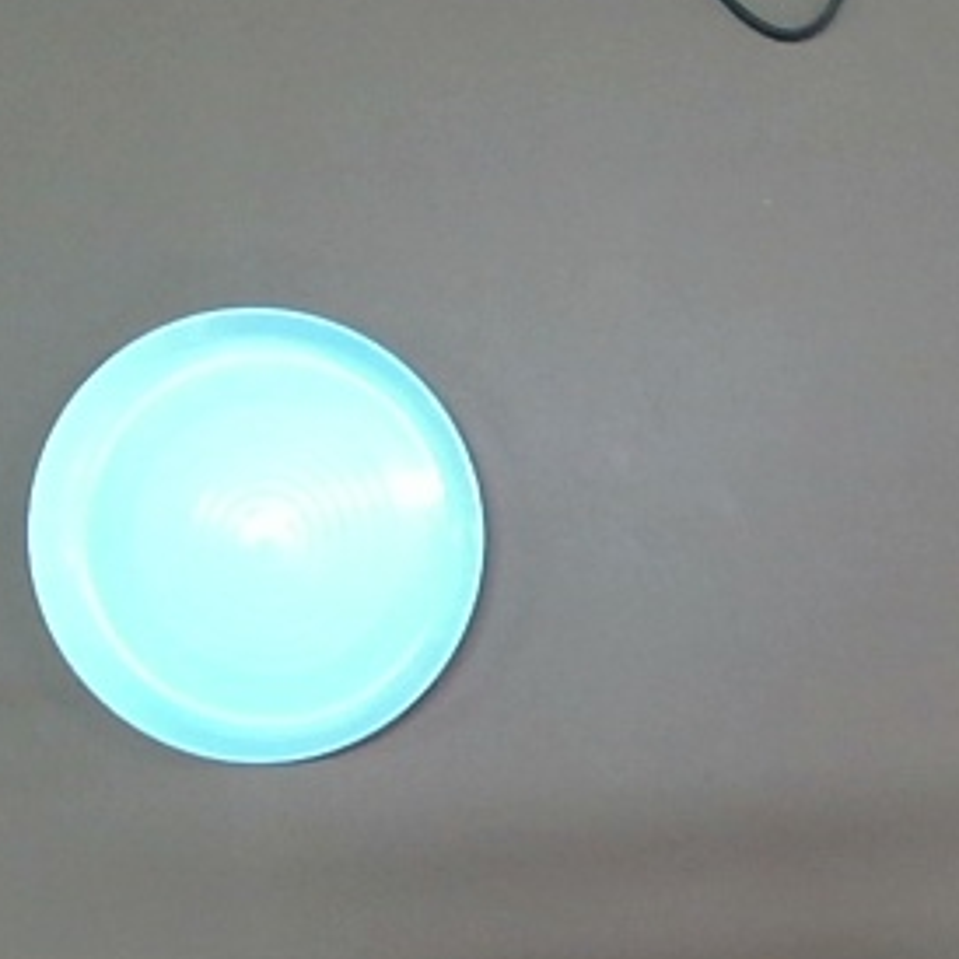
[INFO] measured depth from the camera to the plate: 56.1 cm.
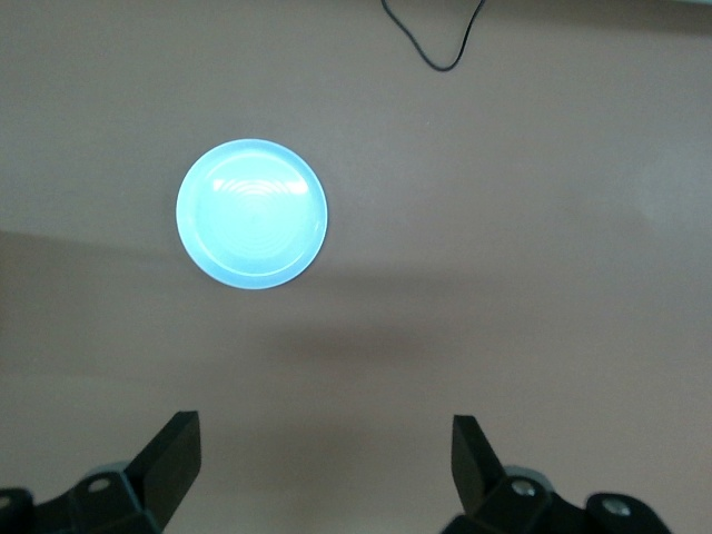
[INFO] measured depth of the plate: 54.5 cm.
